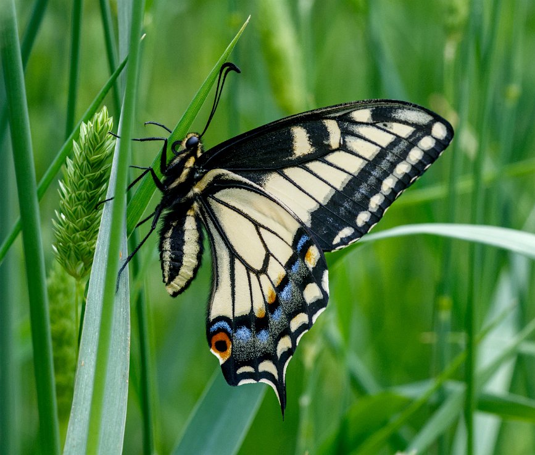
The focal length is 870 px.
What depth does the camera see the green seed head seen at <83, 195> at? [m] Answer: I'd estimate 0.142 m.
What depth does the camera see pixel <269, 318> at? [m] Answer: I'd estimate 0.205 m.
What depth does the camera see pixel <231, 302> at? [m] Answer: I'd estimate 0.205 m.
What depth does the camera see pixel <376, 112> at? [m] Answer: I'd estimate 0.202 m.
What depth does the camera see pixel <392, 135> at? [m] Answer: I'd estimate 0.204 m.
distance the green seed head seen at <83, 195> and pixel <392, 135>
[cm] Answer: They're about 8.7 cm apart.
